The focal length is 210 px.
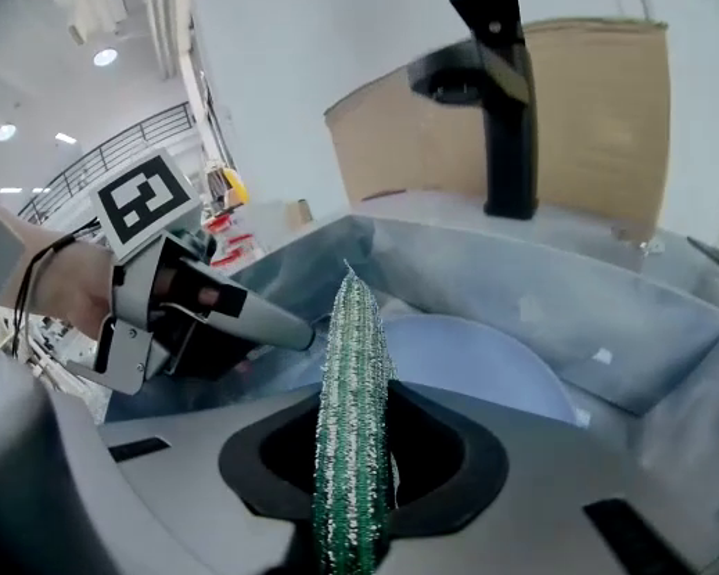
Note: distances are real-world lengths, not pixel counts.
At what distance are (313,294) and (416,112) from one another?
332mm

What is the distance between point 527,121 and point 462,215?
0.358ft

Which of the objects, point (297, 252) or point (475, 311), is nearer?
point (475, 311)

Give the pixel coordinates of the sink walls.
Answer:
(626, 324)

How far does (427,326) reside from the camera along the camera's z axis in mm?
234

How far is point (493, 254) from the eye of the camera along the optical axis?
159 millimetres

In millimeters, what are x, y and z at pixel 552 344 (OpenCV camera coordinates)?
(177, 56, 148)

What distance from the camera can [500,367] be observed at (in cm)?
17.6

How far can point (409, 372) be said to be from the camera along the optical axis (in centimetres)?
22.0

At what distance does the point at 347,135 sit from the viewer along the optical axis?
16.49 inches

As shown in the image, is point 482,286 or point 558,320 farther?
point 482,286

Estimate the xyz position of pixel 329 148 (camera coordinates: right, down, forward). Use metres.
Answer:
(-0.090, -0.386, 0.517)

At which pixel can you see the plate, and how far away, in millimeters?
(488,356), 189 millimeters

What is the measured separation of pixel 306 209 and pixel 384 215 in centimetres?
69.2

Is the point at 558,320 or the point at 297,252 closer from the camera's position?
the point at 558,320

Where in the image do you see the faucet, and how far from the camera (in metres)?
[502, 103], 0.112 metres

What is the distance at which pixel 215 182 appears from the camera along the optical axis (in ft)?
9.933

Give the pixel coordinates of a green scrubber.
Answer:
(351,392)

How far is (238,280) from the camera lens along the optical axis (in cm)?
24.4

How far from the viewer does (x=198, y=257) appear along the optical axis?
12.2cm

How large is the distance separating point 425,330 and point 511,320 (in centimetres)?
9.4
